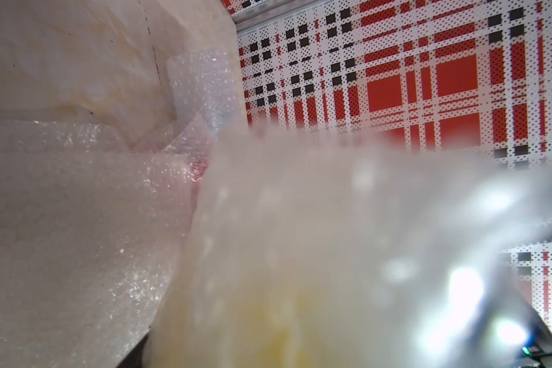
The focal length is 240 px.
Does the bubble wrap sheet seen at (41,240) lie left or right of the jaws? Left
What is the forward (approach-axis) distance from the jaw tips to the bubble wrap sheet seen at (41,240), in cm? Roughly 6.7 cm
